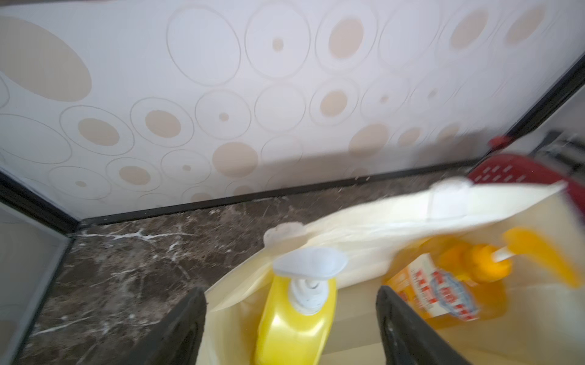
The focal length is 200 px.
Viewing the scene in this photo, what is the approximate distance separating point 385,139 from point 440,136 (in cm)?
16.1

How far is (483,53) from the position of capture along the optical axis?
397 mm

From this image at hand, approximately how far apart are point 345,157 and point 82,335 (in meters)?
0.636

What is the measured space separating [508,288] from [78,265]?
73.4 centimetres

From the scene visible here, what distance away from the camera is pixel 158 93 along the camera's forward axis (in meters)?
0.343

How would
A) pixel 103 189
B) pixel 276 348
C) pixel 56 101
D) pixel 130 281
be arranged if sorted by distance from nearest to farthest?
1. pixel 276 348
2. pixel 56 101
3. pixel 130 281
4. pixel 103 189

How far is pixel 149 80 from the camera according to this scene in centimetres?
32.7

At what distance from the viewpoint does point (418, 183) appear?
1.847ft

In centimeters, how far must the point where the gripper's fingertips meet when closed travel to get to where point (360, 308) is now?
36.0

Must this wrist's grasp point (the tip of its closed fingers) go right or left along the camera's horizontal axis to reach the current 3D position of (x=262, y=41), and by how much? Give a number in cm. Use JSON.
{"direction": "left", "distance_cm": 4.2}

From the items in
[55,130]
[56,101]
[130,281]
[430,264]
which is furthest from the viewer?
[130,281]

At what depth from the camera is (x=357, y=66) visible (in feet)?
1.225

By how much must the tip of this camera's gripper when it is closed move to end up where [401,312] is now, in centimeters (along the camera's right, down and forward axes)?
(4.1, -0.5, -2.0)

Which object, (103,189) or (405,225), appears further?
(103,189)

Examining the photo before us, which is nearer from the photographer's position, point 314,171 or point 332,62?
point 332,62

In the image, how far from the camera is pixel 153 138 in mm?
403

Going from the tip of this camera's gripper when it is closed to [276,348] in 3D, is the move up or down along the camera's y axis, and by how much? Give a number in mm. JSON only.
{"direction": "down", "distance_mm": 90}

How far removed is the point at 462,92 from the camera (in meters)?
0.457

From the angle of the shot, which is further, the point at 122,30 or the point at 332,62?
the point at 332,62

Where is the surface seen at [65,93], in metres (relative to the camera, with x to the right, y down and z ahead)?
(-0.348, -0.129, 0.316)

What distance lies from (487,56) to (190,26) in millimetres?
542

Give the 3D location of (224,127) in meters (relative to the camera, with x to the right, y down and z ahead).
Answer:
(-0.132, -0.103, 0.416)

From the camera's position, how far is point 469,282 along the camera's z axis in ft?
0.732

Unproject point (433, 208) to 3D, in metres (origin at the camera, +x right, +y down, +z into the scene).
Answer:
(0.136, 0.023, 0.193)

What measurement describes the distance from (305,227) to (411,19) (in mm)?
370

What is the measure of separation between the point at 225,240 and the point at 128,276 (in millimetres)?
200

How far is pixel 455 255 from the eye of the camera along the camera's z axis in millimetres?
242
